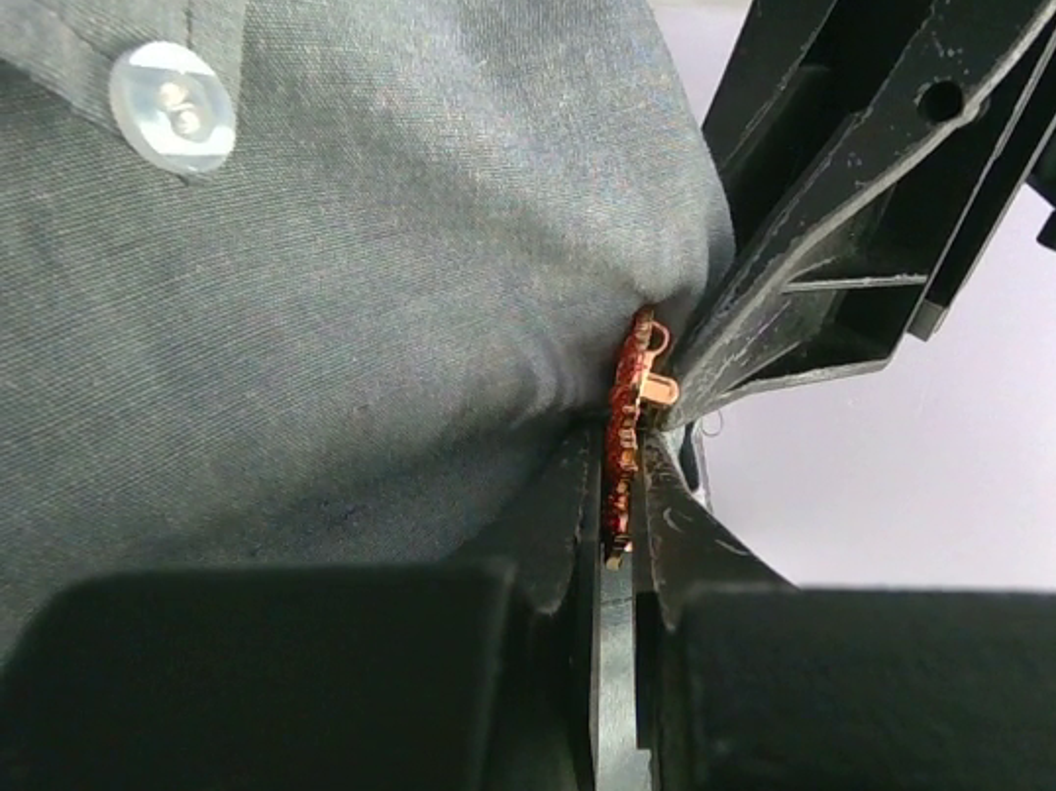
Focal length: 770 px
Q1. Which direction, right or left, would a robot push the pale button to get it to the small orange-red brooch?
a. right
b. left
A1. a

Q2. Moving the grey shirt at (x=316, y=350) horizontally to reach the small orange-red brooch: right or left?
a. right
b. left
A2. a

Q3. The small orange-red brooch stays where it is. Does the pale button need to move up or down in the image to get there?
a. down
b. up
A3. a

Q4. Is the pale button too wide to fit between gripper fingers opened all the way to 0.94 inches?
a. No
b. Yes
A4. a

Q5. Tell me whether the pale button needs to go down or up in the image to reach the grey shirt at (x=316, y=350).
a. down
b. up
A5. a

